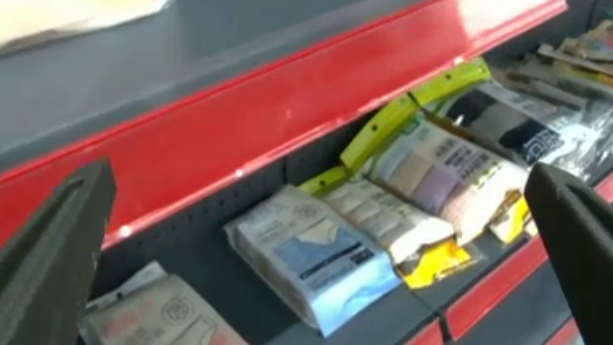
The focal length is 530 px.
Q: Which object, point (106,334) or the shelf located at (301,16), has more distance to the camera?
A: point (106,334)
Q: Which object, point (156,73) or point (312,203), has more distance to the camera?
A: point (312,203)
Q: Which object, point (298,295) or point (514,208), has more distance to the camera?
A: point (514,208)
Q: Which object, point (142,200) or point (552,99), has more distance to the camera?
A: point (552,99)
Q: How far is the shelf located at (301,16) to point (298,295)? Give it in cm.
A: 40.6 cm
